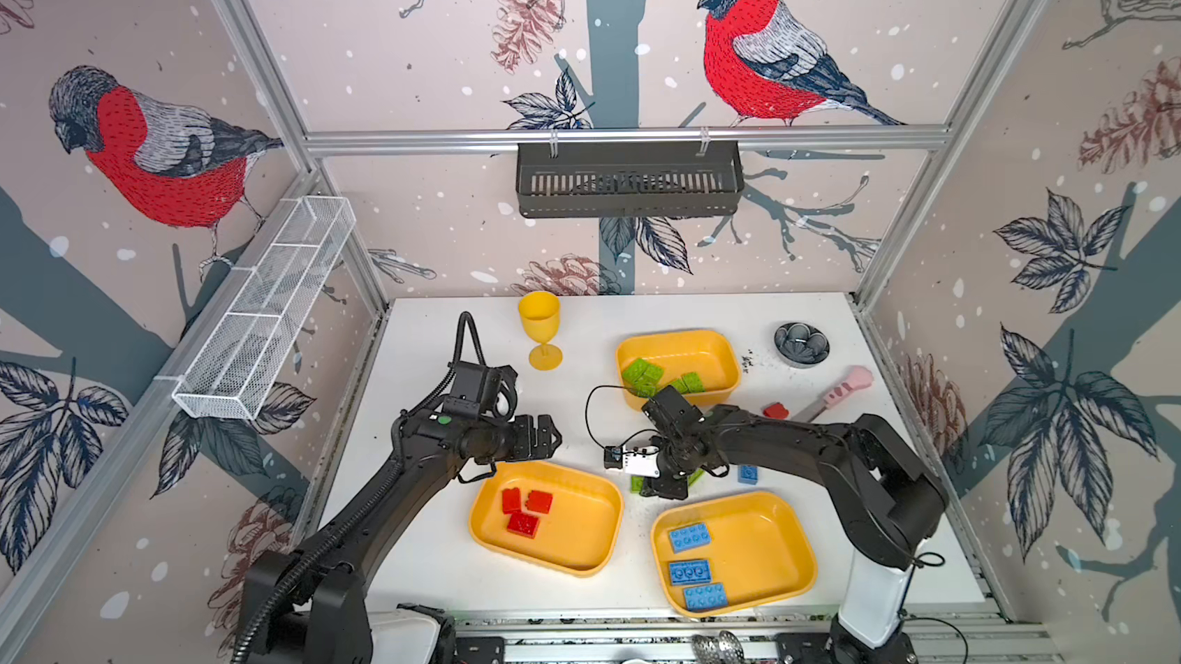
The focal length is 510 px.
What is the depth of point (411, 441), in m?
0.577
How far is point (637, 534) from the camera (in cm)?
87.7
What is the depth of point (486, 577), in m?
0.839
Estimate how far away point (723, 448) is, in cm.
67.2
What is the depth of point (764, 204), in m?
1.106
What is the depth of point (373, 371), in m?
1.124
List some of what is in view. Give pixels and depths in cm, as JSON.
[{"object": "small red lego brick", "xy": [510, 498], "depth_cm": 91.7}, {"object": "blue lego brick", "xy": [692, 571], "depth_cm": 81.2}, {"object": "red lego brick", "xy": [536, 501], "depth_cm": 90.7}, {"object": "yellow plastic goblet", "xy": [539, 311], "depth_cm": 105.6}, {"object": "dark grey round dish", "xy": [797, 343], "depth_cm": 113.3}, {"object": "black hanging wire basket", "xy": [552, 182], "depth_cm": 97.2}]
